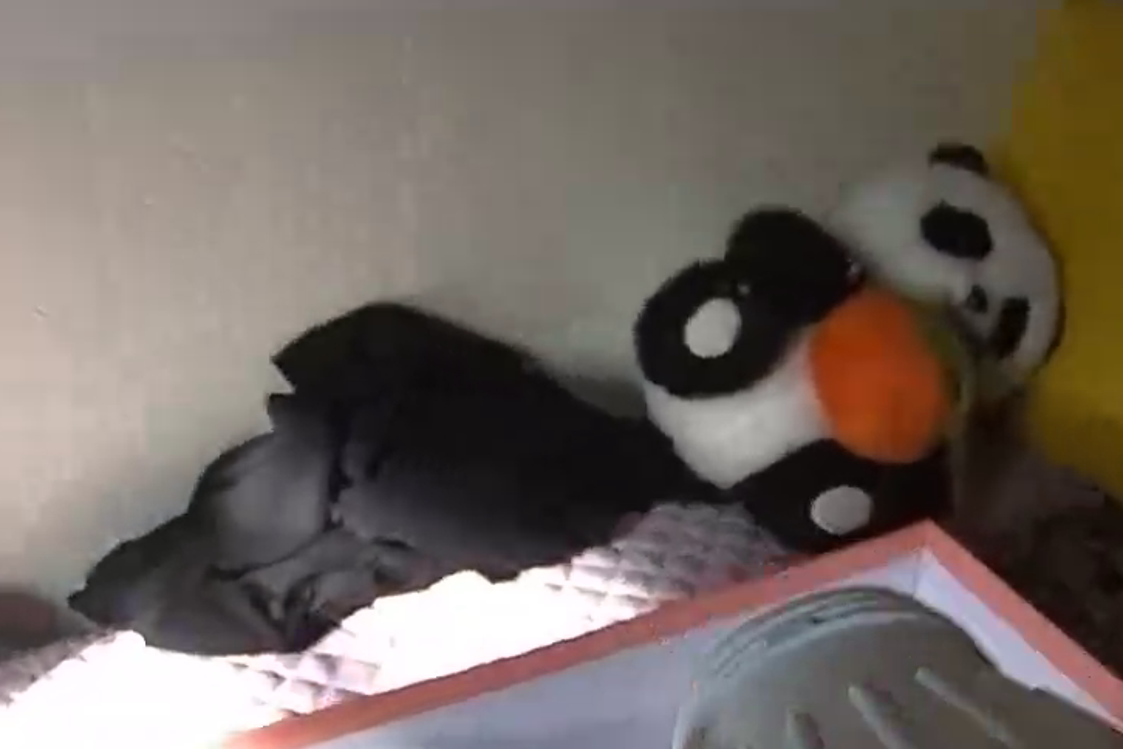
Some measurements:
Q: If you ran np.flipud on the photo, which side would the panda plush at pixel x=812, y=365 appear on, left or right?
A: Right
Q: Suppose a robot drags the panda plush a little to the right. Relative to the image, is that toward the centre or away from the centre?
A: Away from the centre
